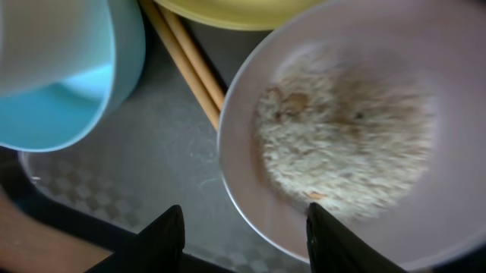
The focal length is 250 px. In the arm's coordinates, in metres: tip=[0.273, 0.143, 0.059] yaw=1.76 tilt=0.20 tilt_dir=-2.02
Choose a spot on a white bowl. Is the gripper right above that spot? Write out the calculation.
White bowl: at (242, 182)
Going straight down, the gripper lands at: (257, 159)
Gap right in the picture ~ -0.008 m
Gap up in the picture ~ -0.012 m
Picture right, in the arm's axes = (cos(yaw), sin(yaw)) = (cos(1.76), sin(1.76)) = (-0.188, 0.982)
Picture up, in the arm's axes = (-sin(yaw), cos(yaw)) = (-0.982, -0.188)
Move = gap right * picture right + gap up * picture up = -0.008 * (-0.188, 0.982) + (-0.012) * (-0.982, -0.188) = (0.013, -0.006) m
New position = tip + move = (0.273, 0.143) + (0.013, -0.006) = (0.286, 0.137) m
Distance to move = sqrt(0.013**2 + (-0.006)**2) = 0.014 m
Lined up (within 0.02 m)? 0.014 < 0.02, so yes
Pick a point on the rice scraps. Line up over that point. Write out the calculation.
Rice scraps: at (345, 140)
Going straight down, the gripper lands at: (257, 159)
Gap right in the picture ~ 0.052 m
Gap up in the picture ~ 0.015 m
Picture right, in the arm's axes = (cos(yaw), sin(yaw)) = (cos(1.76), sin(1.76)) = (-0.188, 0.982)
Picture up, in the arm's axes = (-sin(yaw), cos(yaw)) = (-0.982, -0.188)
Move = gap right * picture right + gap up * picture up = 0.052 * (-0.188, 0.982) + 0.015 * (-0.982, -0.188) = (-0.025, 0.048) m
New position = tip + move = (0.273, 0.143) + (-0.025, 0.048) = (0.248, 0.191) m
Distance to move = sqrt((-0.025)**2 + 0.048**2) = 0.054 m
Lined up before the move (within 0.02 m)? 0.054 >= 0.02, so no
